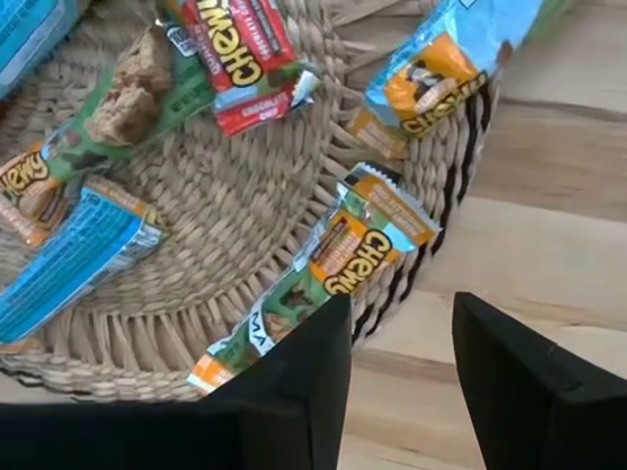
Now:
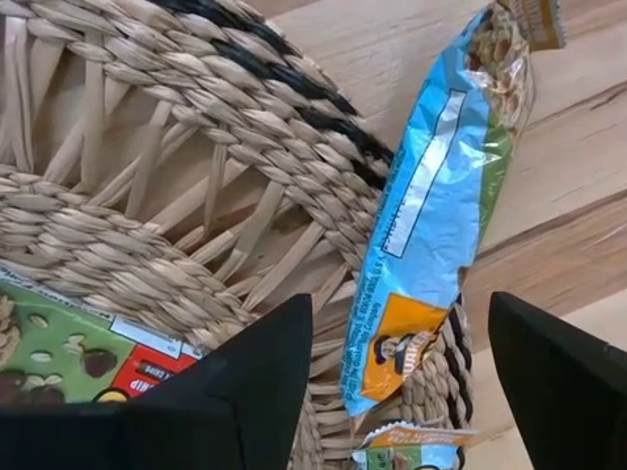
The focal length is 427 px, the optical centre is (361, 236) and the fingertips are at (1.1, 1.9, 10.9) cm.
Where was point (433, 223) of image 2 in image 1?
out of view
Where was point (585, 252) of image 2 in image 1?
[608, 160]
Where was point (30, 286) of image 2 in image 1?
out of view
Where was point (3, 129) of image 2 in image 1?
out of view
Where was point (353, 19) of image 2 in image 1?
out of view
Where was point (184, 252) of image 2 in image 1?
out of view
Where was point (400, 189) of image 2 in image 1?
out of view
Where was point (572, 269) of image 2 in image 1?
[589, 170]
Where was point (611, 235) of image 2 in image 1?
out of view
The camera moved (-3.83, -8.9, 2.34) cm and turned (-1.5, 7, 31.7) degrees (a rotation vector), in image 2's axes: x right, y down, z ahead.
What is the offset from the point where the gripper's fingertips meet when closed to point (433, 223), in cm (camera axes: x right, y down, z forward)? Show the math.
Same point in image 1: out of view, so can't triangulate
Estimated depth ≈ 11.3 cm
Right of the camera = (x − centre x) × depth ÷ focal length = (433 − 361) × 11.3 ÷ 427 = 1.9 cm
Down from the camera = (y − centre y) × depth ÷ focal length = (223 − 236) × 11.3 ÷ 427 = -0.3 cm
Offset = (right, down, depth) − fingertips = (1.9, -0.3, 11.3) − (1.1, 1.9, 10.9) = (0.8, -2.2, 0.4) cm
Between the fingers? no
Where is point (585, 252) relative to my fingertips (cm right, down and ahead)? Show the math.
Same point in image 1: (608, 160)
Lens distortion: small
Without the rotation = (608, 160) rotated by (1.5, -7, -31.7) degrees = (472, 53)
Parallax in y = 53 − 252 = -199 px
Pixels from centre = 53 − 236 = -183 px
Depth = (focal length × move down − pixels from centre × move ahead) ÷ parallax = (427 × (-8.9) − (-183) × 2.34) ÷ (-199) = (-3800.3 − (-428.22)) ÷ (-199) = -3372.08 ÷ (-199) = 16.9 cm
Right of the camera = (x − centre x) × depth ÷ focal length = (585 − 361) × 16.9 ÷ 427 = 8.9 cm
Down from the camera = (y − centre y) × depth ÷ focal length = (252 − 236) × 16.9 ÷ 427 = 0.6 cm
Offset = (right, down, depth) − fingertips = (8.9, 0.6, 16.9) − (1.1, 1.9, 10.9) = (7.8, -1.3, 6.0) cm
Between the fingers? no
